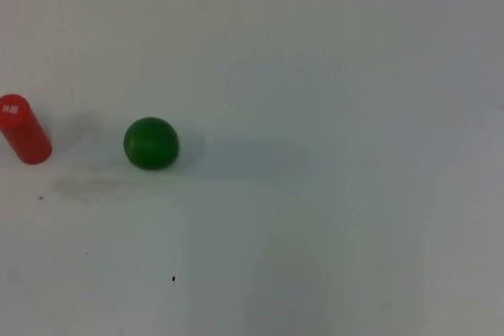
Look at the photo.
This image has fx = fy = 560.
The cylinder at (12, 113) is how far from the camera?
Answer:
423 millimetres
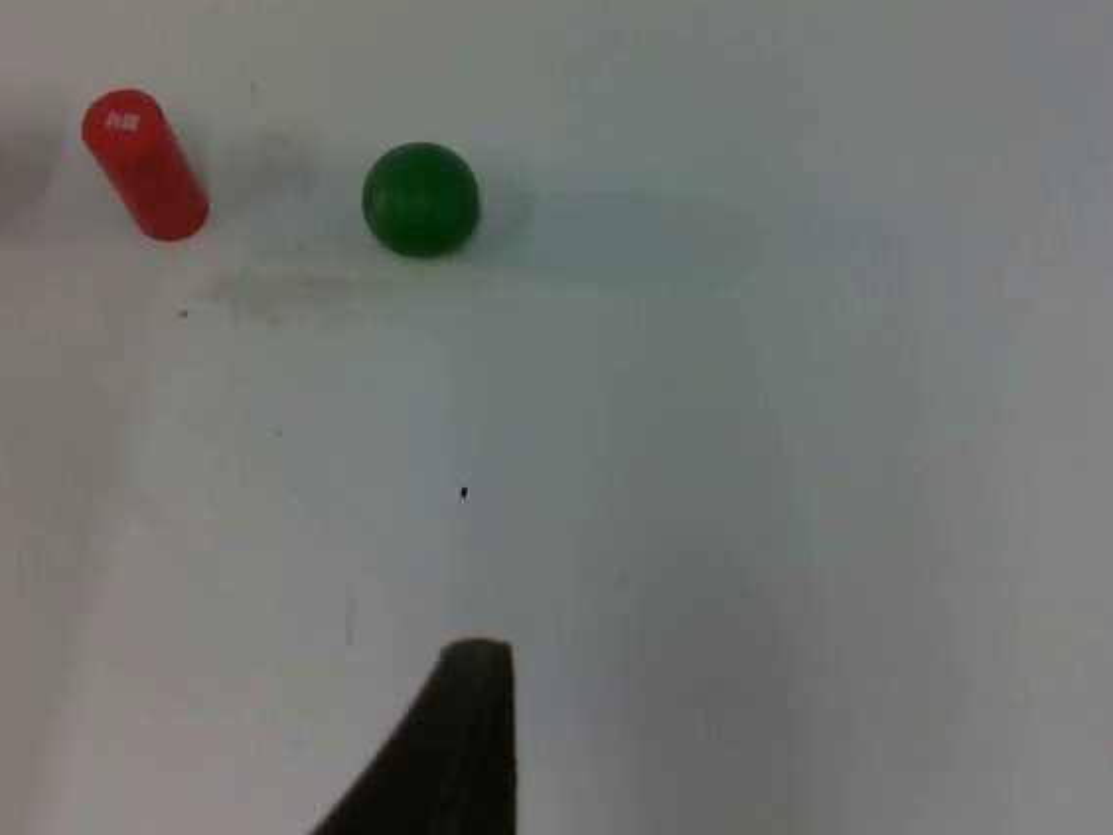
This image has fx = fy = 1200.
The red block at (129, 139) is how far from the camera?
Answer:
419 millimetres
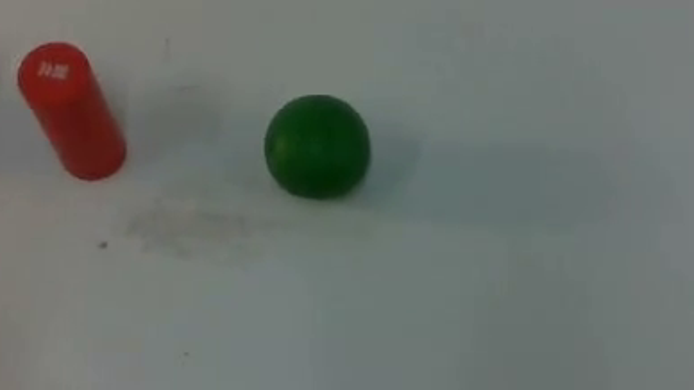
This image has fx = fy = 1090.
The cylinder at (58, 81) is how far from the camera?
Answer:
422 millimetres
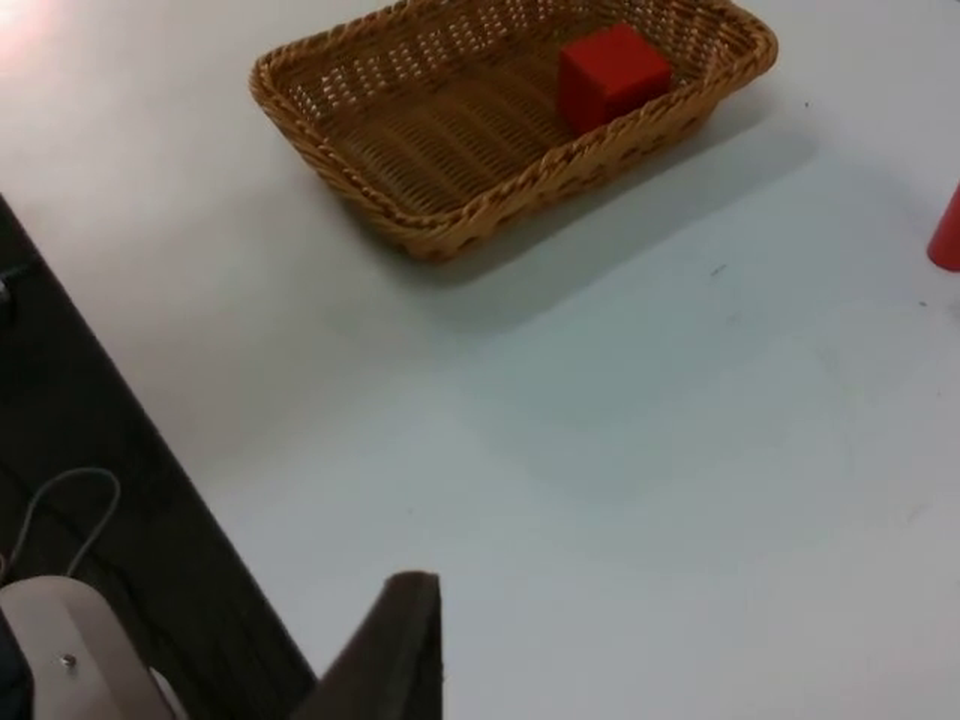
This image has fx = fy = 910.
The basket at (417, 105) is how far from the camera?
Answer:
612 millimetres
